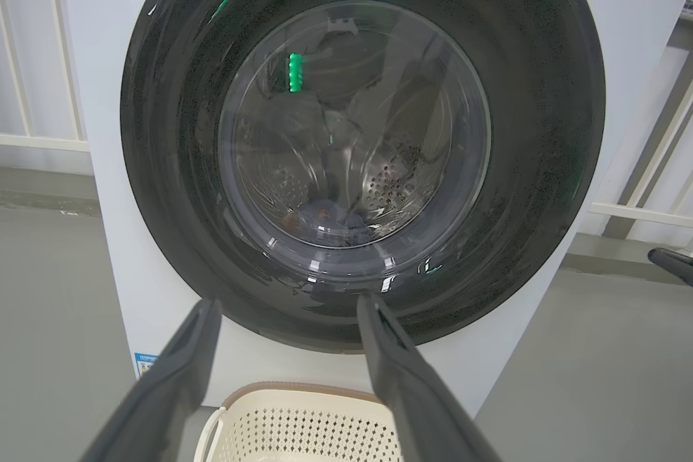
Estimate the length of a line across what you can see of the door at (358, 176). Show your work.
Real span ≈ 45.1 cm
Edges: (129, 176), (592, 176)
Span in the image = 592 − 129 = 463 px
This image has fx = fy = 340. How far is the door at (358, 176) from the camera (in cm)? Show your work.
Distance from the camera = focal length × real span / span in the image = 340 × 45.1 / 463 = 33.1 cm
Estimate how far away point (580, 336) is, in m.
0.844
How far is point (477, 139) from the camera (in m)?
0.340
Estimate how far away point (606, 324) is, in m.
0.899
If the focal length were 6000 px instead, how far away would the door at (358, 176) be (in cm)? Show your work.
Distance from the camera = focal length × real span / span in the image = 6000 × 45.1 / 463 = 584.4 cm
